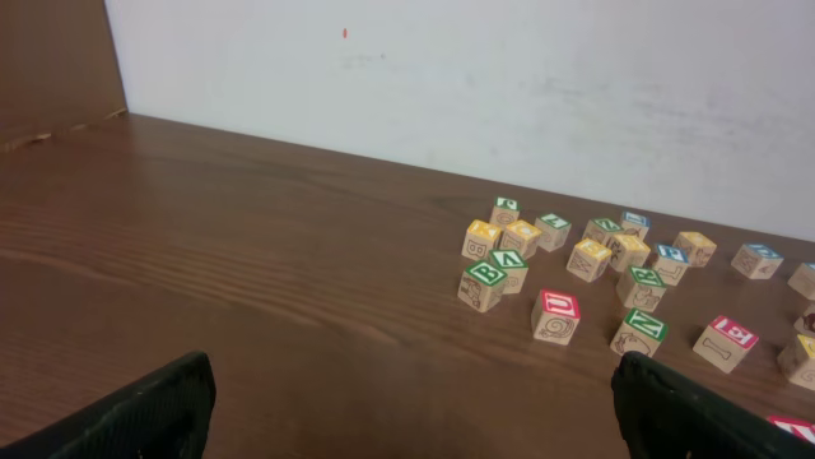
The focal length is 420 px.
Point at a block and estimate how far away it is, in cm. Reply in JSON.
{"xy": [726, 342], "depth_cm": 33.4}
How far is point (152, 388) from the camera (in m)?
0.075
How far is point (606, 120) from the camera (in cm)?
55.2
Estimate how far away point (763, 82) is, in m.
0.502
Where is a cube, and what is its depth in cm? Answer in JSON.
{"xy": [643, 330], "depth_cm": 32.7}
